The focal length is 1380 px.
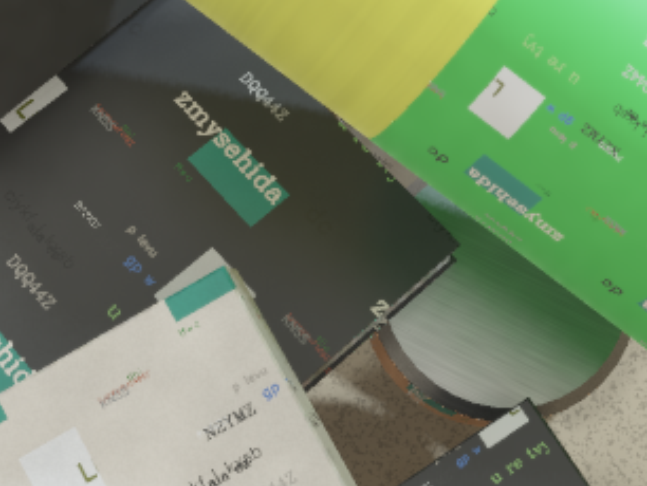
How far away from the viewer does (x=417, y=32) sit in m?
0.319

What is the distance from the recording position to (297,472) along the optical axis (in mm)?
356

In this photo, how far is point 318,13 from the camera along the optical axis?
323 millimetres

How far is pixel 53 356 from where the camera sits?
398 mm

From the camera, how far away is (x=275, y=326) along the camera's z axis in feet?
1.313

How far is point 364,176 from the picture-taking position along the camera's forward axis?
16.35 inches

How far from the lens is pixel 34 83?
413 mm
